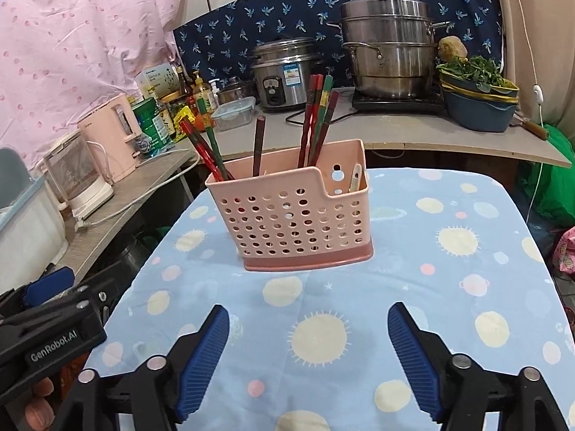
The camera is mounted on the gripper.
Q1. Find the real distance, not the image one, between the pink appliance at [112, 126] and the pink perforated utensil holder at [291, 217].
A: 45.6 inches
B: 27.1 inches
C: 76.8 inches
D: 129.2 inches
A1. B

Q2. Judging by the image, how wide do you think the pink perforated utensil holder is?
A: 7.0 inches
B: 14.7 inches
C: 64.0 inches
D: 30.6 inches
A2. A

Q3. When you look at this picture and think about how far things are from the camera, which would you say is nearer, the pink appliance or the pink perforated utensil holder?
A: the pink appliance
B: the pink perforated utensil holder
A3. B

